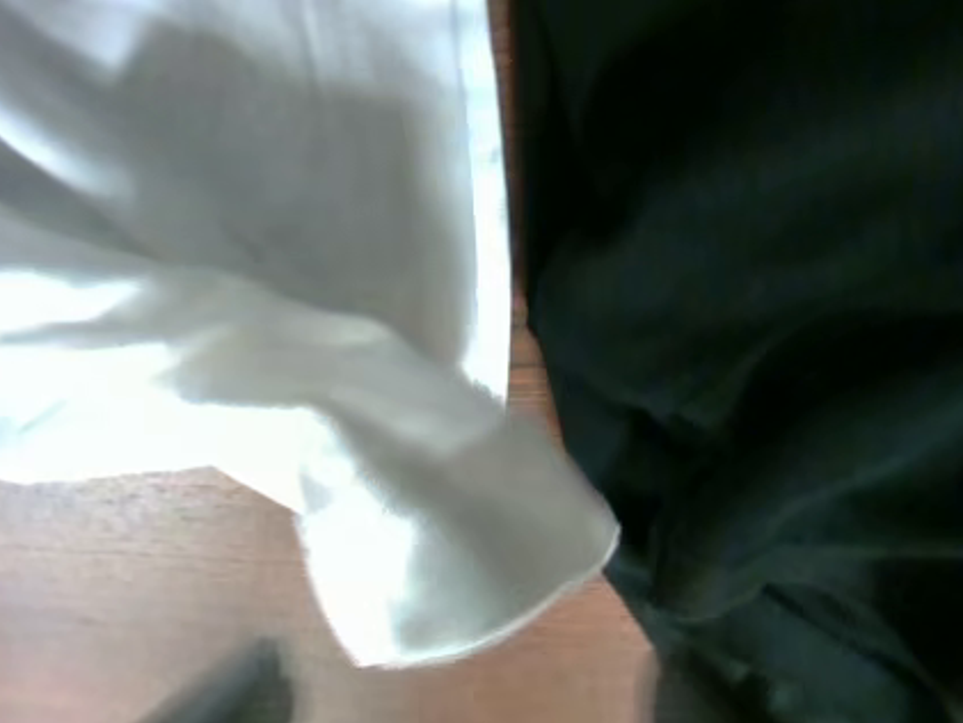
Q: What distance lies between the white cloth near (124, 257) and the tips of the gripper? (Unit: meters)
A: 0.131 meters, roughly.
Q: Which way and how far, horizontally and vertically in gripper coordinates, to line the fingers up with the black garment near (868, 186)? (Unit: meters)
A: It's 0.065 meters to the right and 0.054 meters up.
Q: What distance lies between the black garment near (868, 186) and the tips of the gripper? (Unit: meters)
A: 0.100 meters, roughly.
